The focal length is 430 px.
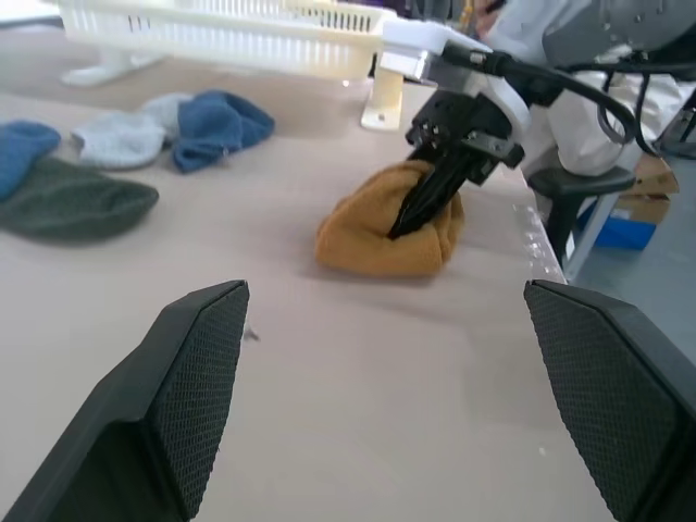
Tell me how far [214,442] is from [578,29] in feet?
0.956

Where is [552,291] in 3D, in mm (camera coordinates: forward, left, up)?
(92, -44, -6)

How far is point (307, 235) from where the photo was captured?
0.942 ft

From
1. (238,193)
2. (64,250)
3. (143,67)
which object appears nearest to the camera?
(64,250)

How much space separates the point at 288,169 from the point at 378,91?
8.72 inches

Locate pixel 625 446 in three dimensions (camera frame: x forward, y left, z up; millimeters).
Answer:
(66, -43, -29)

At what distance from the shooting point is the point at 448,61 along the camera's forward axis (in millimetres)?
229

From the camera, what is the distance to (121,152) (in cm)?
34.4

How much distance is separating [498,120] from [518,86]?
0.068 feet

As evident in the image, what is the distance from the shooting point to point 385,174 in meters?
0.268

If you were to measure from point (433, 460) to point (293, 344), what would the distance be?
0.083 meters

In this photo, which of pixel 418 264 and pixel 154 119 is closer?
pixel 418 264

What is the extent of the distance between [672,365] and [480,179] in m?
0.218

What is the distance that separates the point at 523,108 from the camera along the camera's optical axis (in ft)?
0.797

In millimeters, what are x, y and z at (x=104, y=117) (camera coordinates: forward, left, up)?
(389, 224, 134)

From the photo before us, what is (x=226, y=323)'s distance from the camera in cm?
8.7

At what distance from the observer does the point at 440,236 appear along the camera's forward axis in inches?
10.57

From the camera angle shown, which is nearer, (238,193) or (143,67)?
(238,193)

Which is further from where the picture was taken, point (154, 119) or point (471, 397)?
point (154, 119)

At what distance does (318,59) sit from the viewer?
0.407 meters

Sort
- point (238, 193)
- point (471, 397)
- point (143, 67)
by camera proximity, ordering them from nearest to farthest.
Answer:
point (471, 397) < point (238, 193) < point (143, 67)

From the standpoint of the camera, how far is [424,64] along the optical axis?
0.227 meters

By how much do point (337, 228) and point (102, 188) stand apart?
0.165 m
